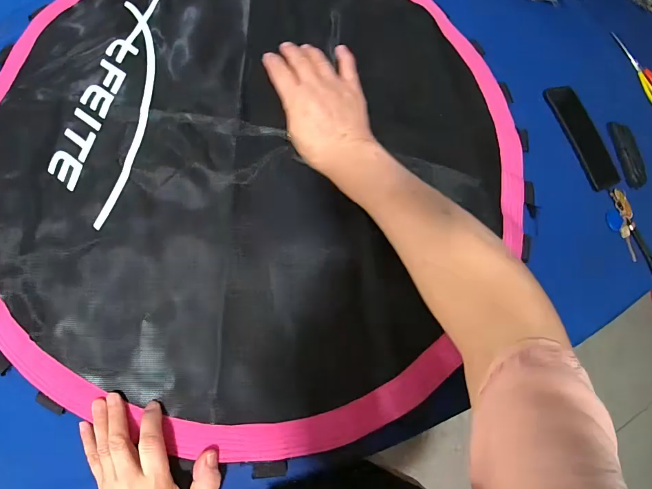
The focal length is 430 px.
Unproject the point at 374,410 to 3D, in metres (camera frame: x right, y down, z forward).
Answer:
(0.052, 0.157, 0.388)

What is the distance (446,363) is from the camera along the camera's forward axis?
40.7cm

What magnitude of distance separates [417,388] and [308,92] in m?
0.317

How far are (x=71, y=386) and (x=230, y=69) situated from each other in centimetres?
40.5

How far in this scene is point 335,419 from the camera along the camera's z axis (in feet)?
1.247

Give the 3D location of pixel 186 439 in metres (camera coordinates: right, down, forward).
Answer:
(-0.124, 0.184, 0.352)

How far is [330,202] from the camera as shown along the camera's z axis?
0.442m

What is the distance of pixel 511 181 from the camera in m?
0.492

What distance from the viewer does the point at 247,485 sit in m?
0.359

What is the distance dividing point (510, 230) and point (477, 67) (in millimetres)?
242

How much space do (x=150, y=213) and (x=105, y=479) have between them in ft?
0.903

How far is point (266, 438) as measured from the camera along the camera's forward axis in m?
0.368

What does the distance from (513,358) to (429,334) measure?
0.519 ft

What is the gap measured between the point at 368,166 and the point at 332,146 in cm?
4.6

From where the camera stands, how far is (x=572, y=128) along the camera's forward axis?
0.555m

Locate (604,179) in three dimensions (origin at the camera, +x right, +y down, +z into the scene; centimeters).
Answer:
(43.4, -10.2, 53.9)

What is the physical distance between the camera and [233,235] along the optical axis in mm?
420

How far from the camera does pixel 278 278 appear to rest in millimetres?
416
